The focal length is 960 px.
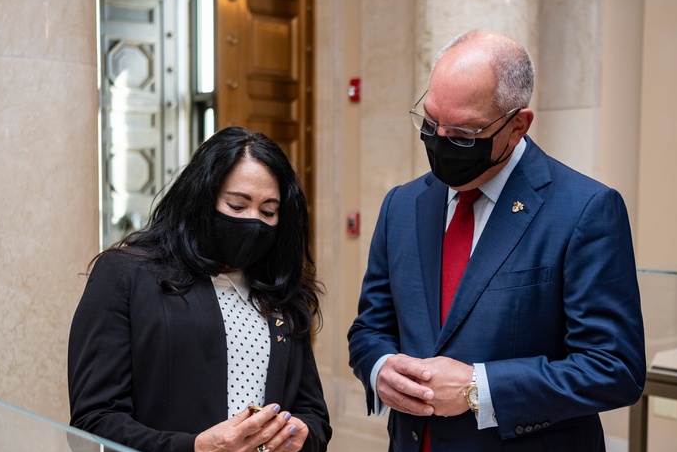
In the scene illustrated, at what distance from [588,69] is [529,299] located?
3.43 meters

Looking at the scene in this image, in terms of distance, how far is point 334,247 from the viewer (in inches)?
260

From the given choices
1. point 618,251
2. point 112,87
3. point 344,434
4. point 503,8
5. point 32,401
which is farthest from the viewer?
point 112,87

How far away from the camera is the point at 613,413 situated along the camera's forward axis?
5.20m

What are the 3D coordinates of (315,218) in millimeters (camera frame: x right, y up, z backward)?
(-164, 53, -6831)

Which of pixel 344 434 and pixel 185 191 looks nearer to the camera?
pixel 185 191

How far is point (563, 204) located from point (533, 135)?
3.29 m

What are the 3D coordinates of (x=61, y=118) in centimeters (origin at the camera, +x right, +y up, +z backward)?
(-104, 40, -365)

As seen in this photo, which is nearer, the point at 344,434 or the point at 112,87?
the point at 344,434

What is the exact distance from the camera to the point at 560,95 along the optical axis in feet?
17.5

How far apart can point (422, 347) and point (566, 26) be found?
3557 millimetres

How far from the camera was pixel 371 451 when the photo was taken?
6.07 metres

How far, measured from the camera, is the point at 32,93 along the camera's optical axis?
357 centimetres

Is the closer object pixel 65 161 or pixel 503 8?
pixel 65 161

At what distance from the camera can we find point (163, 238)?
225 cm

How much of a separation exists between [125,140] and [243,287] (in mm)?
6216

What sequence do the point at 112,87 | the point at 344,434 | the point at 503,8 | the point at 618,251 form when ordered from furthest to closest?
the point at 112,87 → the point at 344,434 → the point at 503,8 → the point at 618,251

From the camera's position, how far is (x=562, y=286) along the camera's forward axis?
2.07 m

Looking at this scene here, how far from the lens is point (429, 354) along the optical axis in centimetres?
217

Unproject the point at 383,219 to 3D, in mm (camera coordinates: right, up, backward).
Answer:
(113, 16, -2406)

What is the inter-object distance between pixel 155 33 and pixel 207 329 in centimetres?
656

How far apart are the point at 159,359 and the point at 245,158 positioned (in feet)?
1.67

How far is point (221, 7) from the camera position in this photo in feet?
23.8
